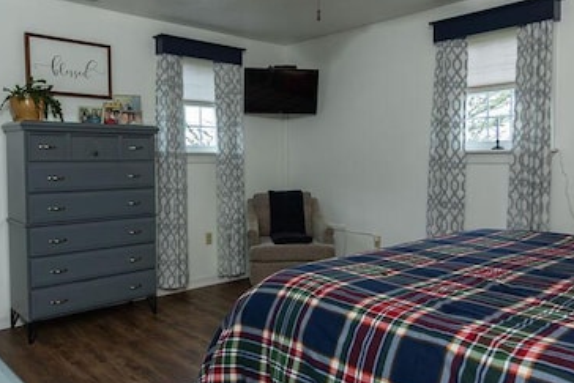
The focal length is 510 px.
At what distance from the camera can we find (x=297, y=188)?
545 cm

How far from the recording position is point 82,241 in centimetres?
356

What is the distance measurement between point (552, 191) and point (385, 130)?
149 centimetres

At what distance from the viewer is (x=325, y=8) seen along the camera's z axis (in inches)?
163

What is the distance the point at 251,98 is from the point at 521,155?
2.47 m

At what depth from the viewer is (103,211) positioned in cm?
366

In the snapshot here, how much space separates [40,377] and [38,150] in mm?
1435

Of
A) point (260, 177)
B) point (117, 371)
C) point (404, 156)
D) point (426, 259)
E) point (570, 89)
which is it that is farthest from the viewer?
point (260, 177)

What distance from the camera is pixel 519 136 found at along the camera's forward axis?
11.9 ft

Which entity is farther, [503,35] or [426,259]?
[503,35]

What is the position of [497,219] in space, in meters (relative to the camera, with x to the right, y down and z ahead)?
(1.58, 0.21, 3.86)

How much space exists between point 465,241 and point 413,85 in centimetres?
205

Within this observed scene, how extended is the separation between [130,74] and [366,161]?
2.24 metres

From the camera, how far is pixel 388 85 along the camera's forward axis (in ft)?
14.8

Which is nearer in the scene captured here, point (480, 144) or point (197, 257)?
point (480, 144)

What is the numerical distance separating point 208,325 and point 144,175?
1.23m

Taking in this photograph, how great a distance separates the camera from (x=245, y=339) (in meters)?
1.81

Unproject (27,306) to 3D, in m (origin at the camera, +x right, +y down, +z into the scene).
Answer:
(-1.73, 0.77, 3.36)

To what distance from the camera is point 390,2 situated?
396 cm

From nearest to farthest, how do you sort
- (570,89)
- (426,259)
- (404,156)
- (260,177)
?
(426,259)
(570,89)
(404,156)
(260,177)

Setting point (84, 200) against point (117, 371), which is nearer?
point (117, 371)

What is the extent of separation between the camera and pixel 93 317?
12.6ft

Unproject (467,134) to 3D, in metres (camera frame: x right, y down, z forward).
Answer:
(1.42, -0.45, 4.04)
